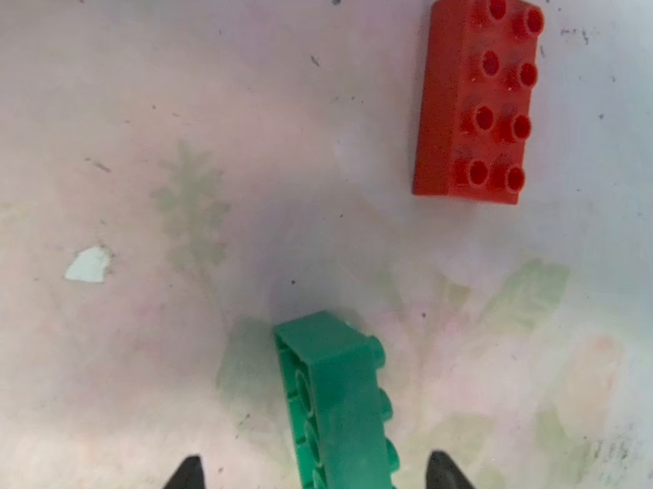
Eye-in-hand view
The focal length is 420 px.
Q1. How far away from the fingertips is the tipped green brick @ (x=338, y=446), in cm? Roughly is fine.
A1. 2

